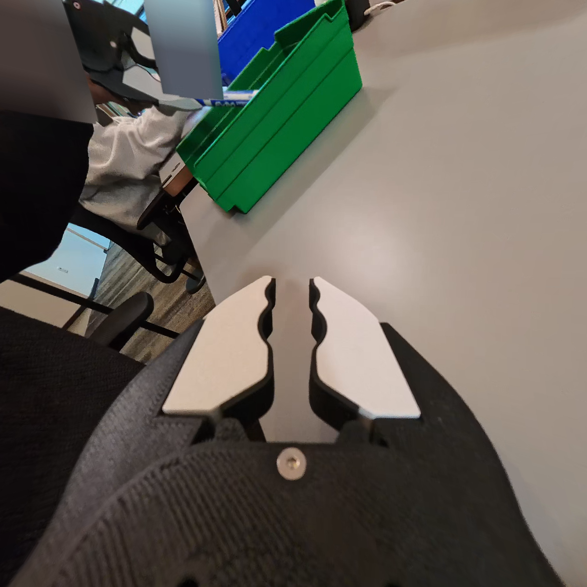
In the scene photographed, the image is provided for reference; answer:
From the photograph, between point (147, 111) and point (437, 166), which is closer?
point (437, 166)

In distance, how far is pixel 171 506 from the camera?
0.145ft

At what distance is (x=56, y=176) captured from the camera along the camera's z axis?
34.2 cm

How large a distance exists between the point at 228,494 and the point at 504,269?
0.19m

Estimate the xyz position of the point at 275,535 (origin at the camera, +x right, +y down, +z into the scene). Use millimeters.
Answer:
(-3, 41, 41)

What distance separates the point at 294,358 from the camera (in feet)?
0.70

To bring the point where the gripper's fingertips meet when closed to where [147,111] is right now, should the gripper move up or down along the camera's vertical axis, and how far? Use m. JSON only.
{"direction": "up", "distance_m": 0.571}

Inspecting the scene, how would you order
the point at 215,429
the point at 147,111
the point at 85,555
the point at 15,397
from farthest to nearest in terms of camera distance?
the point at 147,111 → the point at 15,397 → the point at 215,429 → the point at 85,555

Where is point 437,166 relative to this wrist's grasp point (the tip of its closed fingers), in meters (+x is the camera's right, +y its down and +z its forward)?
(0.131, -0.108, 0.078)

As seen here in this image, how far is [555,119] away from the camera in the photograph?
182 millimetres

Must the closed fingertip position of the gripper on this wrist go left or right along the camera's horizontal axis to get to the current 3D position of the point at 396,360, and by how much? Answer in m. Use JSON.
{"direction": "right", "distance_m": 0.033}

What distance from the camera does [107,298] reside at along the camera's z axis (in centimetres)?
315.1

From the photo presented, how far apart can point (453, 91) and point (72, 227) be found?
5479 mm

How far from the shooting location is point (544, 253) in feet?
0.48

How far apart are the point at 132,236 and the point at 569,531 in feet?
4.18

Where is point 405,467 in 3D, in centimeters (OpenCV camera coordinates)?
(2.3, 3.6, 5.1)

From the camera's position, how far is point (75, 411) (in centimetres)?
22.3

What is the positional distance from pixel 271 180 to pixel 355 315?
1.137 ft

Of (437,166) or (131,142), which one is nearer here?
(437,166)

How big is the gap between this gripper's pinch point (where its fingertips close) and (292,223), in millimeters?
187

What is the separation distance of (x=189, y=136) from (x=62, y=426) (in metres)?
0.49

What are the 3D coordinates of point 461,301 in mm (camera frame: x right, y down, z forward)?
(109, 5, 160)

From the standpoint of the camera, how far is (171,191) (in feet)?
2.16

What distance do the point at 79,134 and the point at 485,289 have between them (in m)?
0.52

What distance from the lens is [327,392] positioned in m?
0.07

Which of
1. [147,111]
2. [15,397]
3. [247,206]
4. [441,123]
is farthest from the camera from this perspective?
[147,111]

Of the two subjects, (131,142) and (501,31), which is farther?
(131,142)
